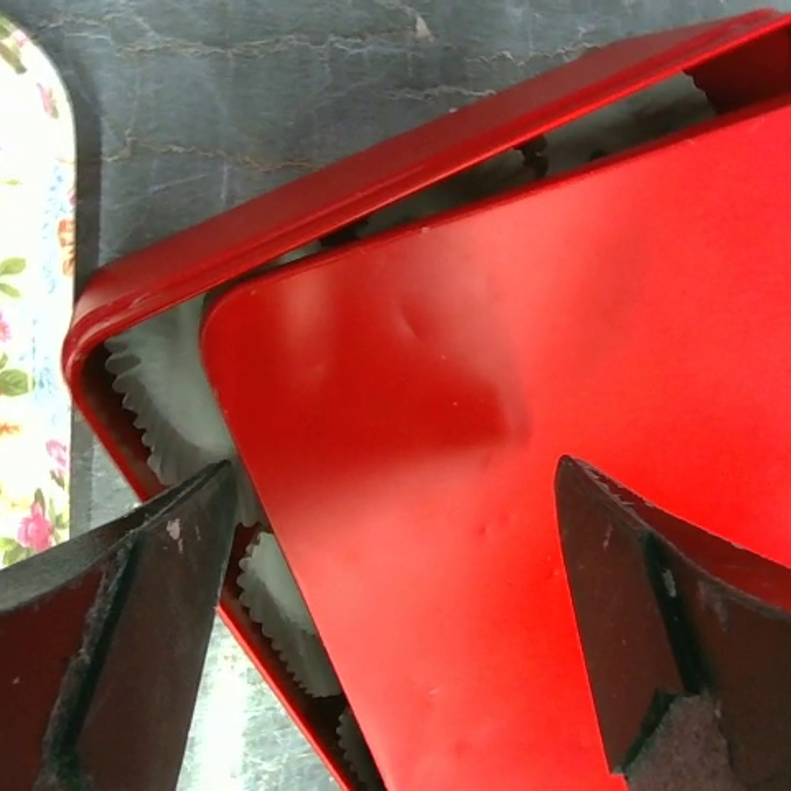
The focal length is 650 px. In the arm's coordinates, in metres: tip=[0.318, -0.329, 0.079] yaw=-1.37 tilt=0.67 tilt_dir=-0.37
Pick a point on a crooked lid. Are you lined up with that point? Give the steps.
Crooked lid: at (574, 330)
Going straight down, the gripper lands at: (395, 478)
Error right in the picture ~ 0.043 m
Error up in the picture ~ 0.032 m
Picture right, in the arm's axes = (cos(yaw), sin(yaw)) = (cos(-1.37), sin(-1.37)) = (0.199, -0.980)
Picture up, in the arm's axes = (-sin(yaw), cos(yaw)) = (0.980, 0.199)
Move = error right * picture right + error up * picture up = 0.043 * (0.199, -0.980) + 0.032 * (0.980, 0.199) = (0.040, -0.036) m
Target = tip + move = (0.318, -0.329) + (0.040, -0.036) = (0.358, -0.365) m
Distance to move = sqrt(0.040**2 + (-0.036)**2) = 0.054 m
Lined up (within 0.02 m)? 0.054 >= 0.02, so no
